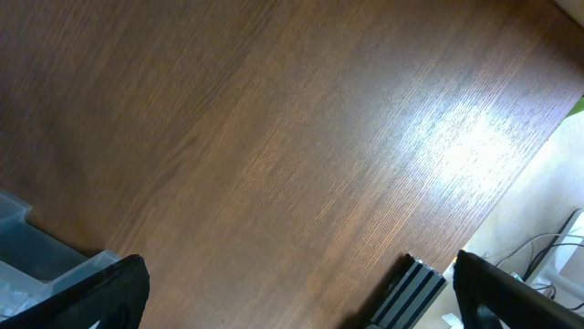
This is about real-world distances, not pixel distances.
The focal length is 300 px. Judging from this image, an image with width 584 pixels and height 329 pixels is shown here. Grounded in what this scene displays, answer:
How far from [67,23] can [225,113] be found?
206 mm

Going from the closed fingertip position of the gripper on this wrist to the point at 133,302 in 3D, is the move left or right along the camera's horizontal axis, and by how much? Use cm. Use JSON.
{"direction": "left", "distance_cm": 4.2}

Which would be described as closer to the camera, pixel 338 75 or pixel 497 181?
pixel 338 75

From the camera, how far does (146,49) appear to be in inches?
13.64

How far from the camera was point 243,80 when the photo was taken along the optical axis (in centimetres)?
35.8

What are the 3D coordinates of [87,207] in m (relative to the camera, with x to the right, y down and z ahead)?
(-0.260, 0.057, 0.377)

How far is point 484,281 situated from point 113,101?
15.67 inches

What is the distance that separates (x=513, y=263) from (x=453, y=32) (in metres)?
1.250

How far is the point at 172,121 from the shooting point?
362 millimetres

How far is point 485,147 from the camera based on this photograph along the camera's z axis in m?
0.387

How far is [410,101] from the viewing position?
1.219ft

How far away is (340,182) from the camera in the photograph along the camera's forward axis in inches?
15.20

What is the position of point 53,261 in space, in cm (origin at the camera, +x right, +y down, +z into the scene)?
(-29.3, 12.2, 36.3)

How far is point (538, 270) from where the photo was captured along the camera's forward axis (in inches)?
46.74

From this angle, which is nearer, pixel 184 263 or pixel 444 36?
pixel 444 36

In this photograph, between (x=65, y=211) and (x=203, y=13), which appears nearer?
(x=203, y=13)

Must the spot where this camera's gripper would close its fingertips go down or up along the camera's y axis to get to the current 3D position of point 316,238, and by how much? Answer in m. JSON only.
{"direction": "down", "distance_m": 0.066}

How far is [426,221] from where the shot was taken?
0.402 meters

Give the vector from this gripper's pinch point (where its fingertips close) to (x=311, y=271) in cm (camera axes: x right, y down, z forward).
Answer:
(3.1, 11.4, 31.2)

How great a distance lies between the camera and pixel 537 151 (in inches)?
15.39

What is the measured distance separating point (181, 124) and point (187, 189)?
82mm

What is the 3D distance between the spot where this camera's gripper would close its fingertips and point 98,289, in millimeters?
53

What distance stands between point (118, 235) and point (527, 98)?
561 mm

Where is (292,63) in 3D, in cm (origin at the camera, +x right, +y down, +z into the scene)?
(0.4, -12.0, 35.7)

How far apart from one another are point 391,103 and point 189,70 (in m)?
0.251
